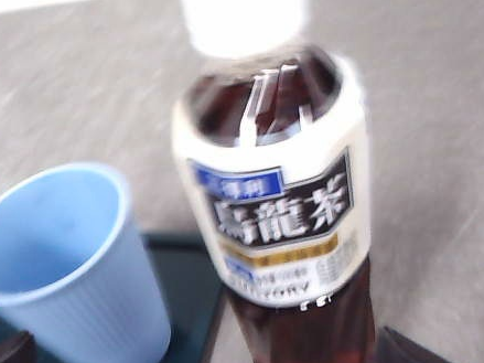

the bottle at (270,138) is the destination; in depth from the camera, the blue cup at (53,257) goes closer
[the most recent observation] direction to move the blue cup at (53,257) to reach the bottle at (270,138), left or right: right
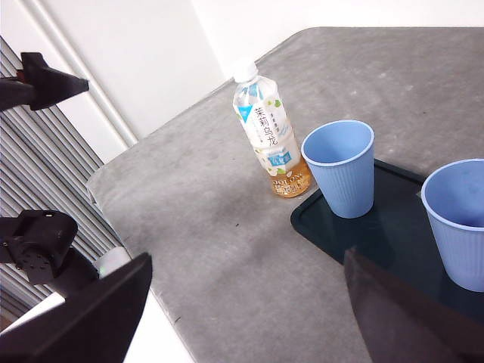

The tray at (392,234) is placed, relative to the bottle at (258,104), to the right in this shot.
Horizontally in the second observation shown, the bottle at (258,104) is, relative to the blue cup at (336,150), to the left.
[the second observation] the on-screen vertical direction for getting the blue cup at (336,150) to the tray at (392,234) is down
